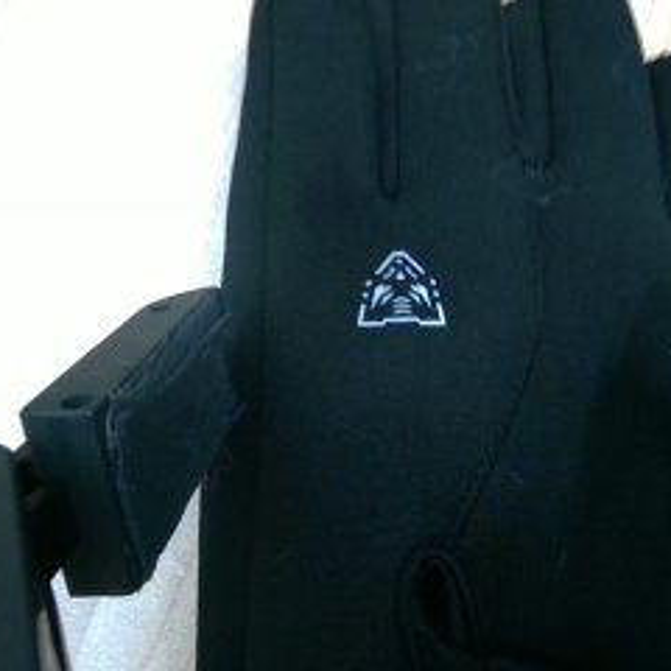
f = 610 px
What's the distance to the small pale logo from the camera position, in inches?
4.6 in
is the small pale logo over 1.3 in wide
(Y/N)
N
